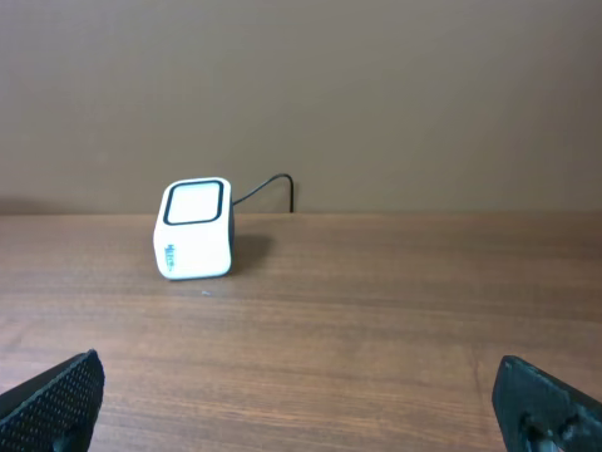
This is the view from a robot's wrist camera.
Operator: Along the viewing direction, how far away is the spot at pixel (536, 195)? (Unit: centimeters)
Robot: 57.8 cm
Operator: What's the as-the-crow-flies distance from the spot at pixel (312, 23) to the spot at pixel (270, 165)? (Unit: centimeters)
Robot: 20.6 cm
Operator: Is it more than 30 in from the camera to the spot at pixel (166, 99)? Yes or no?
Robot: no
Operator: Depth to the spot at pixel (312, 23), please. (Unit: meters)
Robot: 0.524 m
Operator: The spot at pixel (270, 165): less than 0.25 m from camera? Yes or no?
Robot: no
